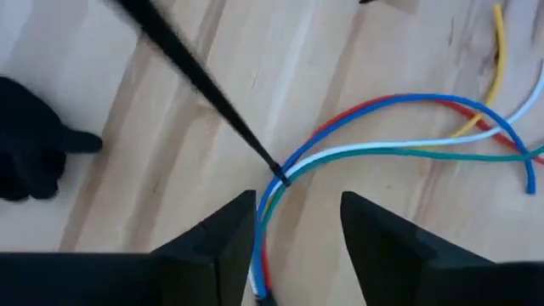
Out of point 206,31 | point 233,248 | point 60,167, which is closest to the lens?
point 233,248

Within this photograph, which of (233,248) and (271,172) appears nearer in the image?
(233,248)

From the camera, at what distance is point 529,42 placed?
0.826ft

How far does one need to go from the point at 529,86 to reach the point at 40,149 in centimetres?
39.8

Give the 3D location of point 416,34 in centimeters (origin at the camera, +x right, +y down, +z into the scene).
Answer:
(12.8, -10.9, 24.5)

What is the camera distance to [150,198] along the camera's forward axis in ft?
0.716

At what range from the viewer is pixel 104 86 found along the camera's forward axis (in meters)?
0.222

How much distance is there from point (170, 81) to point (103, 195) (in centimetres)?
10.5

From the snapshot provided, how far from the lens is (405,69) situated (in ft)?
0.793

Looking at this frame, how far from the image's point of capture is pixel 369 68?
23.9 cm

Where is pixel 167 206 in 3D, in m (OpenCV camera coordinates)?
(-0.085, 0.041, 0.219)

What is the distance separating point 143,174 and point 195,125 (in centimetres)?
5.7

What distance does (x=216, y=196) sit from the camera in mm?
222

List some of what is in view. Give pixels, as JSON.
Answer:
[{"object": "thin dark zip tie", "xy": [280, 173]}]

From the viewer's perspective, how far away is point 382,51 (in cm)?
24.1

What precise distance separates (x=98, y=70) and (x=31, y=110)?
0.186ft

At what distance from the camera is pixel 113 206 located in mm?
215
